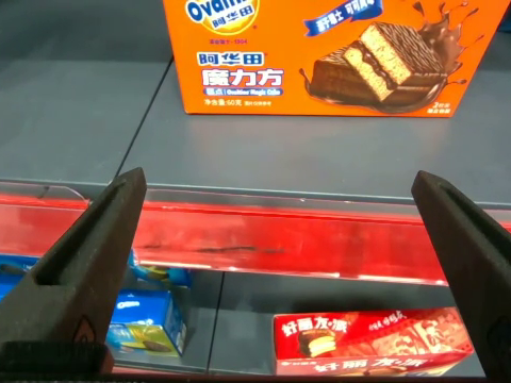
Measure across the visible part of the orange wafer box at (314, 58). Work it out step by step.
True size ≈ 18.7 cm
Endpoints: (175, 58), (480, 58)
Size in pixels = 480 - 175 = 305 px
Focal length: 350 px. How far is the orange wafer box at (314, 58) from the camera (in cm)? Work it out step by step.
Depth = focal length * true size / size in pixels = 350 * 18.7 / 305 = 21.5 cm
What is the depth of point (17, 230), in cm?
21.2
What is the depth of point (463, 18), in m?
0.192
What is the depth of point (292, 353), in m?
0.443
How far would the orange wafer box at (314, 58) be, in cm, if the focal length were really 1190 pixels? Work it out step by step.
Depth = focal length * true size / size in pixels = 1190 * 18.7 / 305 = 73.0 cm
